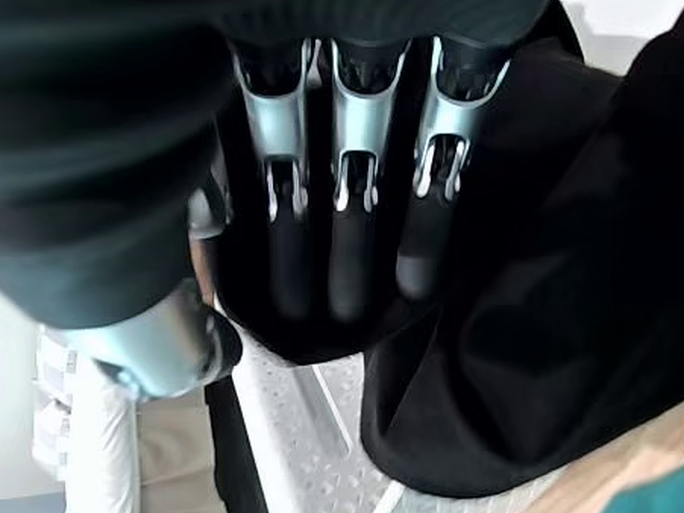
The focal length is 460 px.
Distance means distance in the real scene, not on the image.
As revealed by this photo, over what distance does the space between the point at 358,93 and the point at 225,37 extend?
28 millimetres

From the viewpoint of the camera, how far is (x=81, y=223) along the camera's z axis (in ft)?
0.199

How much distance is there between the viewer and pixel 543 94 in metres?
0.155

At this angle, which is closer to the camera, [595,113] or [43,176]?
[43,176]

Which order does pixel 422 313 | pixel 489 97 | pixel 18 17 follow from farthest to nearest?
pixel 422 313 > pixel 489 97 > pixel 18 17

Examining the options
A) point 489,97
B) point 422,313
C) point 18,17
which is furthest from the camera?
point 422,313

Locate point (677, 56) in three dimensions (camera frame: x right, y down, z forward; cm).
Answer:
(9.2, -5.4, 13.4)

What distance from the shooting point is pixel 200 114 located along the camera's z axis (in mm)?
64

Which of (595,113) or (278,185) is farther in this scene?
(595,113)

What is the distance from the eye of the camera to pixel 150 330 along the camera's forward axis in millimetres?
95

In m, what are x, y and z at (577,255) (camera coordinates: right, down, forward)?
(0.068, 0.000, 0.136)

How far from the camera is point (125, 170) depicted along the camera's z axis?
6.1cm

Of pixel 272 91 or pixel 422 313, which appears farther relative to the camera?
pixel 422 313

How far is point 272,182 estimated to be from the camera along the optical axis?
4.43 inches

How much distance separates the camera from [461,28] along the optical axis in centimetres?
7.1

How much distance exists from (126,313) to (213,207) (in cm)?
3.8

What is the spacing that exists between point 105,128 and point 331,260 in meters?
0.073

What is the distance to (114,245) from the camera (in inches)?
2.59

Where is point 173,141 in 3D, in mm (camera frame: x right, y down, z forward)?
(-23, -15, 64)

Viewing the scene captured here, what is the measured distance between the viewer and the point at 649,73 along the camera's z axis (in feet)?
0.447

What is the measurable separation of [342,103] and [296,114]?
0.017 meters
